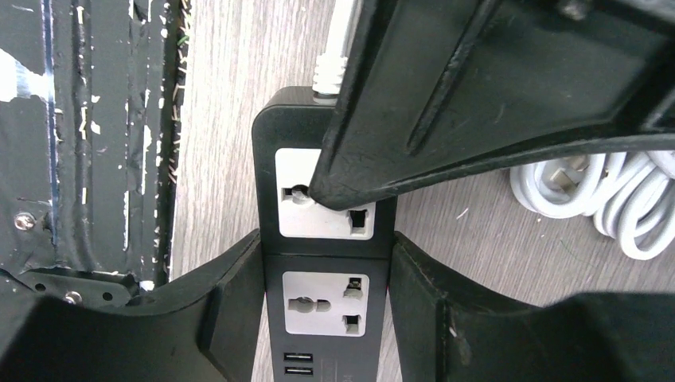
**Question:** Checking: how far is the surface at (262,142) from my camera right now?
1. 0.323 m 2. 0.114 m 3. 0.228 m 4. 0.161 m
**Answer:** 2. 0.114 m

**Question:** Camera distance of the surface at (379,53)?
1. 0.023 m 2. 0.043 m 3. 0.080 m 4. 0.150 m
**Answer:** 3. 0.080 m

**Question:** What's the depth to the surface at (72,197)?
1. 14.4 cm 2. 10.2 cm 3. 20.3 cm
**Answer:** 3. 20.3 cm

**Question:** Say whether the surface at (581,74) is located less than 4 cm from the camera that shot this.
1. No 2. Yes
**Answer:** 1. No

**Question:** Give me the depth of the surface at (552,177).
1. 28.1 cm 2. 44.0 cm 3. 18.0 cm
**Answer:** 3. 18.0 cm

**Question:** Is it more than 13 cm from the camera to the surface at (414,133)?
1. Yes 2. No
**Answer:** 2. No

